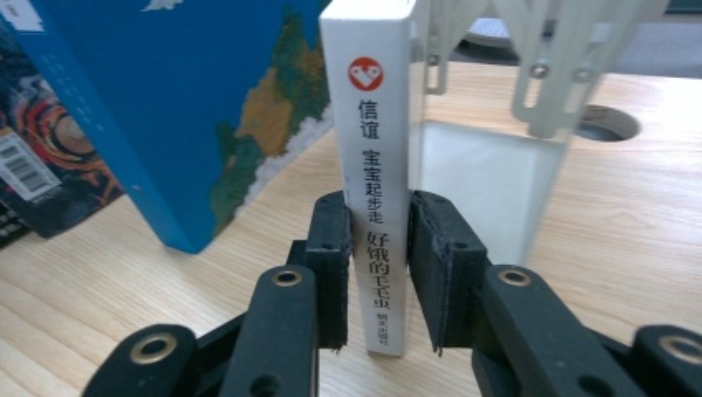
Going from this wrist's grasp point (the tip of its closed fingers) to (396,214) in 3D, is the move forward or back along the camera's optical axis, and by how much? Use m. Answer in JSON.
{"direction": "back", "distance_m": 0.025}

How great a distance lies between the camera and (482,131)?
0.256 metres

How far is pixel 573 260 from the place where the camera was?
17.2 centimetres

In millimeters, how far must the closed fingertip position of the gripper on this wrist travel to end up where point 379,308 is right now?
28

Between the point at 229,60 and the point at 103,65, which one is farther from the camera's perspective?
the point at 229,60

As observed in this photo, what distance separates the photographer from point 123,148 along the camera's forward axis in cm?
15.3

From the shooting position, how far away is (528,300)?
0.063 m

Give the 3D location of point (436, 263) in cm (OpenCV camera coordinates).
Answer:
(1.9, 1.5, 7.9)

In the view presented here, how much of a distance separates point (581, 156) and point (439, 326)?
0.667 feet

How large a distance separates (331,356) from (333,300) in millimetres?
85

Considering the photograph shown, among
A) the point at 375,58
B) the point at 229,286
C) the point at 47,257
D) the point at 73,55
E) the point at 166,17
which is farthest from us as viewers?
the point at 47,257

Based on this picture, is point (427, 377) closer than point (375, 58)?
No

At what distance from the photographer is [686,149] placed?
0.221 m

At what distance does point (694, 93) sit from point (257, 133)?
1.046ft

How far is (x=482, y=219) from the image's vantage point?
0.637 feet

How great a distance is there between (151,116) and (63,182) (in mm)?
117

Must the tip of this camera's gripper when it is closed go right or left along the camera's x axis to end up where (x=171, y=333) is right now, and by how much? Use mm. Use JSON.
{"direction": "left", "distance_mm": 38}

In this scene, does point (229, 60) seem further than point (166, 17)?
Yes

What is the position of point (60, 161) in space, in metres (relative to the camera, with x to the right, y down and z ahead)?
(-0.179, -0.023, 0.221)

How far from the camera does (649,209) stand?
7.47 inches

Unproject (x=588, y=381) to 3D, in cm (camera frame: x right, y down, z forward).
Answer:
(3.2, 2.5, 4.8)

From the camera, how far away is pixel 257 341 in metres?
0.054

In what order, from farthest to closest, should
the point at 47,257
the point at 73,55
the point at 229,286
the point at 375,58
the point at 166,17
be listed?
the point at 47,257 > the point at 229,286 > the point at 166,17 > the point at 73,55 > the point at 375,58

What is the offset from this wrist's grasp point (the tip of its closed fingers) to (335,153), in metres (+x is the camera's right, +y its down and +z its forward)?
(-0.020, -0.039, 0.147)

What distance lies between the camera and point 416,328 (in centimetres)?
15.5

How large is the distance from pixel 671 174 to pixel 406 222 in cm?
20.9

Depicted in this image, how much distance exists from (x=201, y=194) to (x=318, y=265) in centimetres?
14.0
